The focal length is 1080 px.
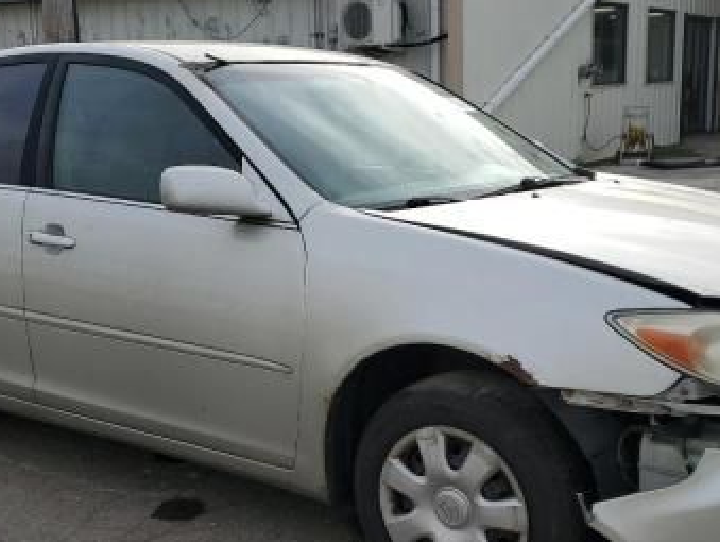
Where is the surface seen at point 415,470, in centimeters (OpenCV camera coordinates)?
(16, 56, 300)

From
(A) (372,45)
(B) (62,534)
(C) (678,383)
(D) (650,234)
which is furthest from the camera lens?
(A) (372,45)

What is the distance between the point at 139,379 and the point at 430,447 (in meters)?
1.14

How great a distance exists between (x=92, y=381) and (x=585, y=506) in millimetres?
1825

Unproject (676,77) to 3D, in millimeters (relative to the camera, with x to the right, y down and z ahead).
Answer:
(5214, -3166, 18117)

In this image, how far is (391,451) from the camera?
9.80 ft

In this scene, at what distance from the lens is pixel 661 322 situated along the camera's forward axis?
2.59 m

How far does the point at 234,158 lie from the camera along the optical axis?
11.2 feet

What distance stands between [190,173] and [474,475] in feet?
4.02

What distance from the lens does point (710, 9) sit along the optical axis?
19.5m

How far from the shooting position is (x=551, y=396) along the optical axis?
2.73 m

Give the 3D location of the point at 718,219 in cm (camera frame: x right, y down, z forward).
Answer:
(111, -16, 338)

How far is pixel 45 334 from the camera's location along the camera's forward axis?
3.80m

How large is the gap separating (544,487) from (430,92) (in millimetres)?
2046

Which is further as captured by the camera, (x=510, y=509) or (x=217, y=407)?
(x=217, y=407)

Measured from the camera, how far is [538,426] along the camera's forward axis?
108 inches

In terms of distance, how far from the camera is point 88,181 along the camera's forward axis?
12.3 feet

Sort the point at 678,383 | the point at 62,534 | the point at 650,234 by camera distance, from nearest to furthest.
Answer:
the point at 678,383 → the point at 650,234 → the point at 62,534

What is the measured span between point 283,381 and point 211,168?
0.67 meters

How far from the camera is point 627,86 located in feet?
54.3

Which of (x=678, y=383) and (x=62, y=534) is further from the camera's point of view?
(x=62, y=534)

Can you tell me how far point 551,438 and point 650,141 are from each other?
14825mm

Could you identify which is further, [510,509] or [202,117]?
[202,117]
